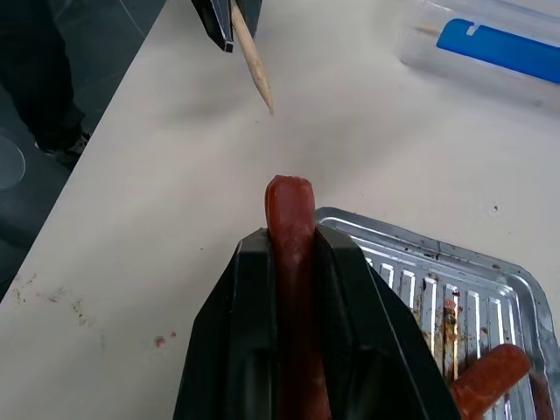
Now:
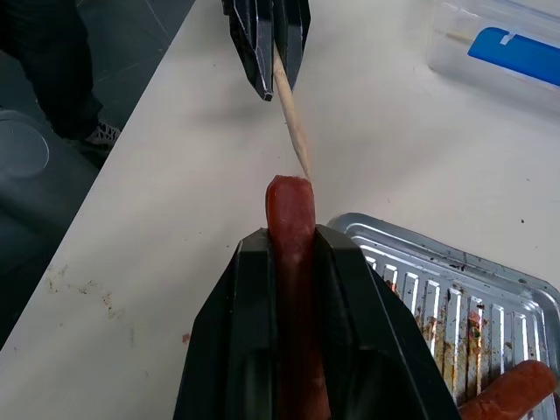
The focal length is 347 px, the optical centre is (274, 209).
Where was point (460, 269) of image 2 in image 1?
[435, 257]
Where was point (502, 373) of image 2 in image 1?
[479, 358]
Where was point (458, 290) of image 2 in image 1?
[433, 279]
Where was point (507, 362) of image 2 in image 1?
[483, 347]
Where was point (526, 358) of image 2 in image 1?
[501, 342]
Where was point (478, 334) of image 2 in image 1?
[454, 321]
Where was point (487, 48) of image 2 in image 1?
[455, 39]
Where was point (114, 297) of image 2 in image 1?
[85, 303]
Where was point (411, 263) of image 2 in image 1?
[386, 255]
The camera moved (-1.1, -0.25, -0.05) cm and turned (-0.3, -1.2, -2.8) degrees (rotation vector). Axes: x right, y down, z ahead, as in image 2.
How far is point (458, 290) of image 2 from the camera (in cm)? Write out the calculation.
Match in image 1: (433, 279)
Lens distortion: small
With the camera's turn undone = (433, 279) rotated by (0.3, 1.2, 2.8) degrees = (438, 286)
Shift in x = 438 − 458 = -20 px
Pixels from centre = 438 − 274 = 164 px
Depth = (focal length × move right − pixels from centre × move ahead) ÷ shift = (347 × (-1.1) − 164 × (-0.05)) ÷ (-20) = (-381.7 − (-8.2)) ÷ (-20) = -373.5 ÷ (-20) = 18.7 cm
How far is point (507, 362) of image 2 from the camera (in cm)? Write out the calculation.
Match in image 1: (483, 347)
Lens distortion: small
With the camera's turn undone = (483, 347) rotated by (0.3, 1.2, 2.8) degrees = (485, 357)
Shift in x = 485 − 507 = -22 px
Pixels from centre = 485 − 274 = 211 px
Depth = (focal length × move right − pixels from centre × move ahead) ÷ shift = (347 × (-1.1) − 211 × (-0.05)) ÷ (-22) = (-381.7 − (-10.55)) ÷ (-22) = -371.15 ÷ (-22) = 16.9 cm
